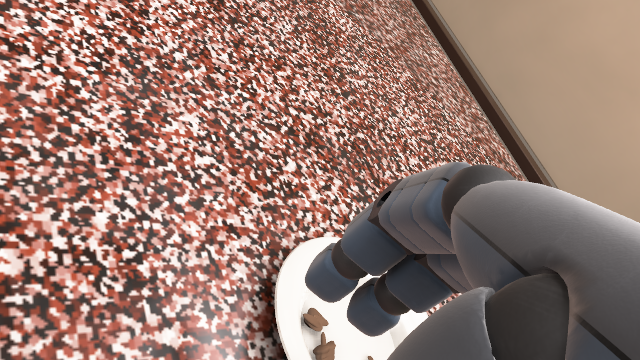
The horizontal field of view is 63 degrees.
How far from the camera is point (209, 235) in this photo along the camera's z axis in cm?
36.4

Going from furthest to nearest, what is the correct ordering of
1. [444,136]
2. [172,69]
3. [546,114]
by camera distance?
[546,114], [444,136], [172,69]

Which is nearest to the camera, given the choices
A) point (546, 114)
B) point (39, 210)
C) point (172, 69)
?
point (39, 210)

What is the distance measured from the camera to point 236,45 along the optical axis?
53.4 centimetres

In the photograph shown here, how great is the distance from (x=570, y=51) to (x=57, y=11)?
884mm

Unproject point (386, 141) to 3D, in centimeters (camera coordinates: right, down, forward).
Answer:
(7.7, -4.5, 60.6)

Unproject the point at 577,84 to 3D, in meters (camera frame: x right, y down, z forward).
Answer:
(0.472, -0.175, 0.957)

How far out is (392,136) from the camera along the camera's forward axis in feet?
2.04

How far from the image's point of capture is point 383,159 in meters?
0.58

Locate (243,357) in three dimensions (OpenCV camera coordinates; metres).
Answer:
(-0.047, 0.109, 0.322)

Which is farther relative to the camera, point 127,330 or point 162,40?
point 162,40

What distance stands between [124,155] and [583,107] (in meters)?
0.85

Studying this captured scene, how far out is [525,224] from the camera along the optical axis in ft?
0.27

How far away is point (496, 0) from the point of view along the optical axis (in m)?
1.10

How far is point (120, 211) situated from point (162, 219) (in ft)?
0.09

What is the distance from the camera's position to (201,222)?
36.6 cm

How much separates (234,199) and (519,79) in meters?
0.82

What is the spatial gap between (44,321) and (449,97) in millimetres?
685

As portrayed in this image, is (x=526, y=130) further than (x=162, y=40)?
Yes

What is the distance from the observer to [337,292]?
0.17m

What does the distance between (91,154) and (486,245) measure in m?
0.31

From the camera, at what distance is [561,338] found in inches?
2.50

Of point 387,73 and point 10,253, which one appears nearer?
point 10,253
